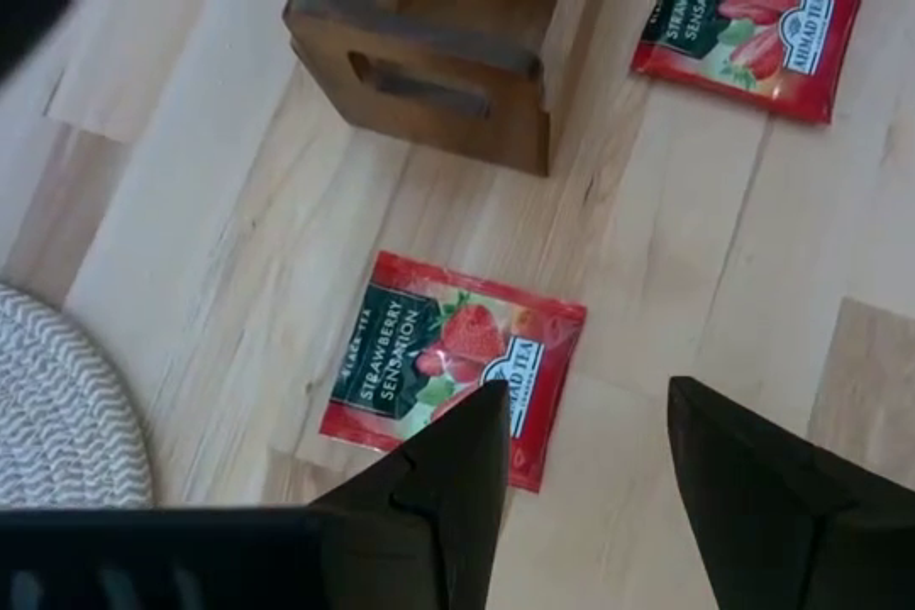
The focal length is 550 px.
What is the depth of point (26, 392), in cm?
18.4
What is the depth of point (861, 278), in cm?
19.4
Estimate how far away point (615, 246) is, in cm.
19.6
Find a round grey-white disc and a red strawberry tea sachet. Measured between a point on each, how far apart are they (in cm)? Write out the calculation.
Round grey-white disc: at (70, 439), depth ≈ 18.2 cm
Red strawberry tea sachet: at (454, 331), depth ≈ 19.0 cm
Offset in the image plane ≈ 13.3 cm
Depth offset = 19.0 − 18.2 = 0.8 cm
Distance = √(offset in the image plane² + depth offset²) = √(13.3² + 0.8²) = 13.3 cm
